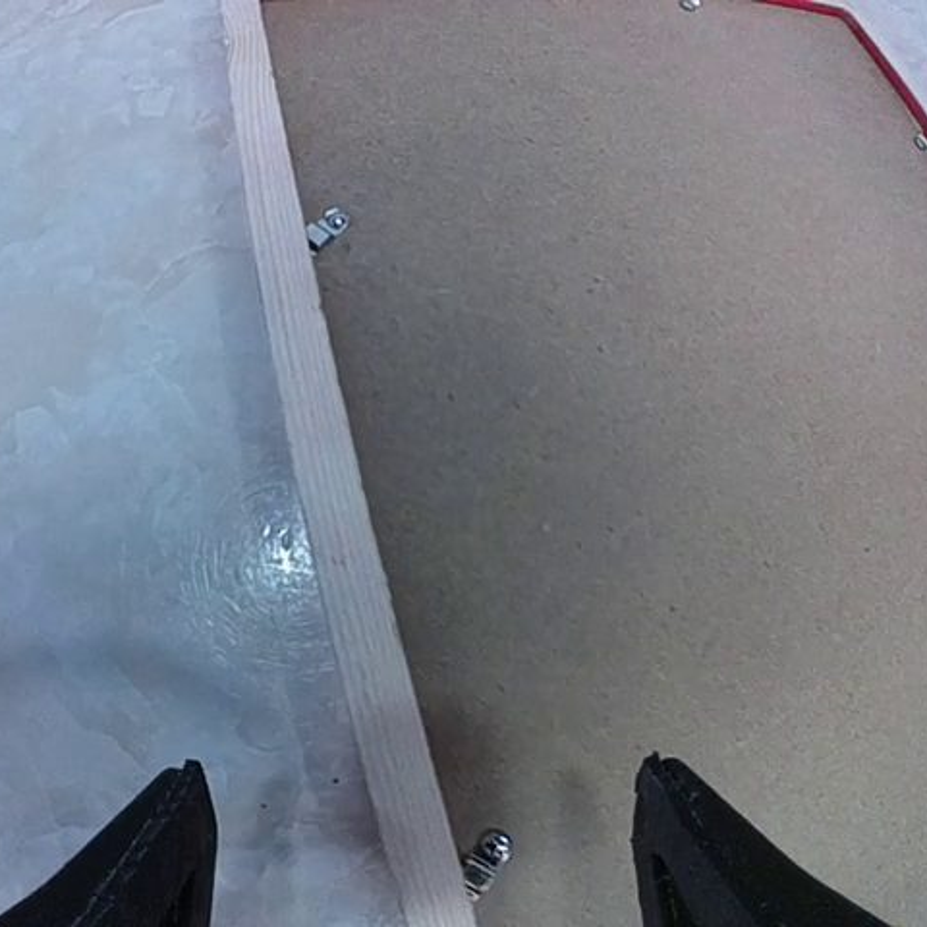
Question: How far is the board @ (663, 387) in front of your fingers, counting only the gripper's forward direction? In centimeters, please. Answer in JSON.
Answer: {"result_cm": 11.6}

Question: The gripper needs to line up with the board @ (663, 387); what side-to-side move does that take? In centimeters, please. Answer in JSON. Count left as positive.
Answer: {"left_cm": -7.2}

